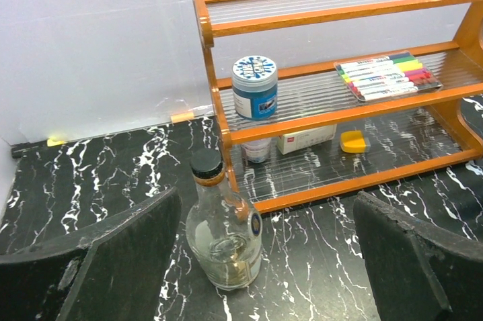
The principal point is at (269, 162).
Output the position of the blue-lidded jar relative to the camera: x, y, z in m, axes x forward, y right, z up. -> (0.389, -0.020, 0.123)
